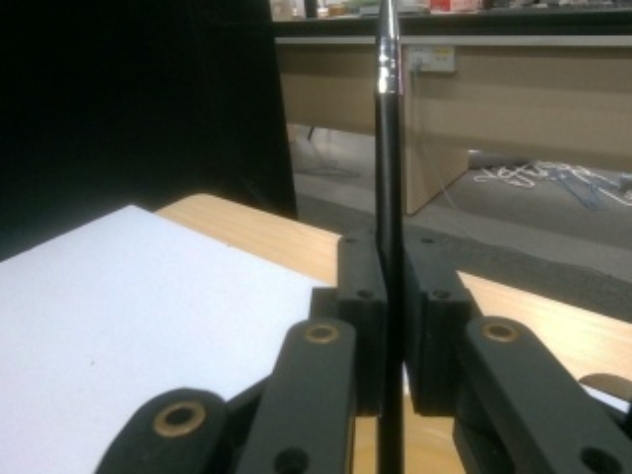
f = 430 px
what is distance of the spot at pixel x=528, y=370 to the camera
Tell me briefly.
=> The depth is 0.06 meters.
The spot at pixel x=255, y=117 from the spot at pixel x=423, y=93, distance? Tell me briefly.
=> Just about 0.62 meters.
Which sits closer to the camera, the thin black rod located at x=386, y=178 or the spot at pixel x=255, y=117, in this frame? Tell me briefly.
=> Closer: the thin black rod located at x=386, y=178
In three-dimensional space, how far apart are the thin black rod located at x=386, y=178 and the spot at pixel x=583, y=155? Tell me briefly.
=> They're about 1.42 meters apart.
Distance of the spot at pixel x=157, y=79 from the lens? Tell me briefly.
=> It's 0.94 meters away.
What's the distance to the spot at pixel x=482, y=62 from the camera position? Tell me briefly.
=> I'd say 1.29 meters.
